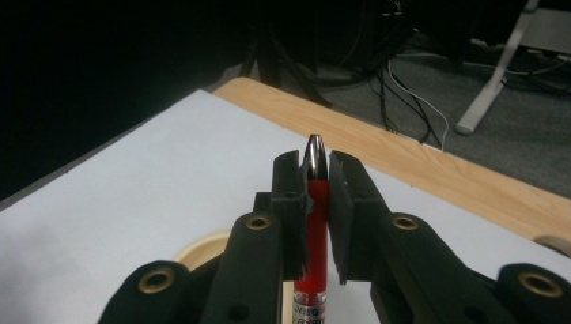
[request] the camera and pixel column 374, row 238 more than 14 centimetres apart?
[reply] no
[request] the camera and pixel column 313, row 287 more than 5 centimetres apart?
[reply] yes
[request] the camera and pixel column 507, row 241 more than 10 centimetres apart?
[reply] yes
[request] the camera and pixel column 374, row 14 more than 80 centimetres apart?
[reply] yes
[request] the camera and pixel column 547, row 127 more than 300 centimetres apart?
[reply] no
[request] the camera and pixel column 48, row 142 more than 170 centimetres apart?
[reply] no
